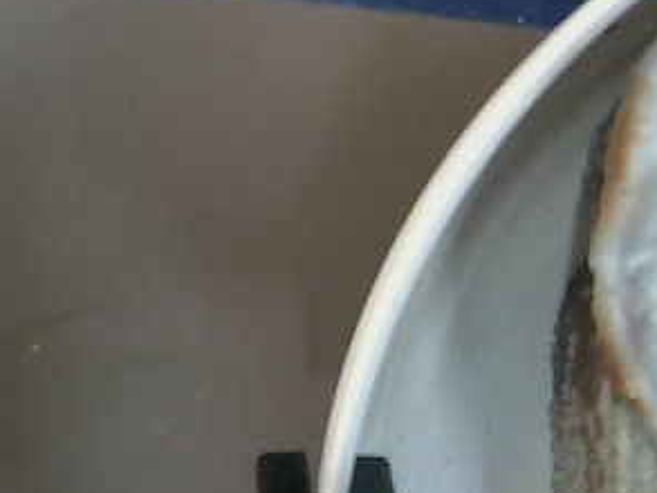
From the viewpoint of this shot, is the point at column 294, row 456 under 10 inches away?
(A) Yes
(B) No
A
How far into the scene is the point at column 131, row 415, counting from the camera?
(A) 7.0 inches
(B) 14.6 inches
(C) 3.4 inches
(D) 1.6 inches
A
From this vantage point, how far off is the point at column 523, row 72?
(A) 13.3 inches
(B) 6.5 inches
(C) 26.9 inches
B
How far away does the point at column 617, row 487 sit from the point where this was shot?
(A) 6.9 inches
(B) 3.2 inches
A
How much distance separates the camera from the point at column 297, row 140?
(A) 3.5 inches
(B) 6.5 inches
B
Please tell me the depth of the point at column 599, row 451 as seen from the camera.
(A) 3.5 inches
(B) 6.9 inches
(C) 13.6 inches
B
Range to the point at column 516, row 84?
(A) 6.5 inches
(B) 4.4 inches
A
